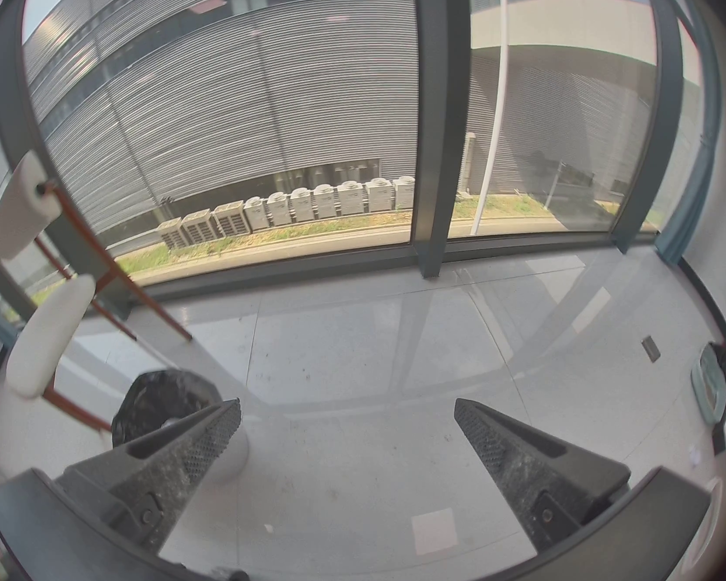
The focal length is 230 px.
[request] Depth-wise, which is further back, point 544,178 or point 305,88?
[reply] point 544,178
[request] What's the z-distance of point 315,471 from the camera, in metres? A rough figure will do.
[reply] about 0.45m
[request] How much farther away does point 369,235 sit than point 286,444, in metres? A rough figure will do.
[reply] about 0.40m
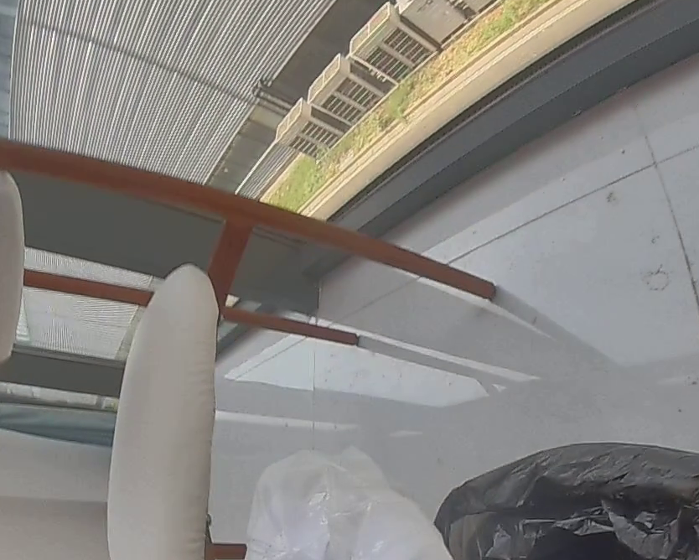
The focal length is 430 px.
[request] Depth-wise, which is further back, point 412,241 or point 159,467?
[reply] point 412,241
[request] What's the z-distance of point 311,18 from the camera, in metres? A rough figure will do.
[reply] about 0.61m
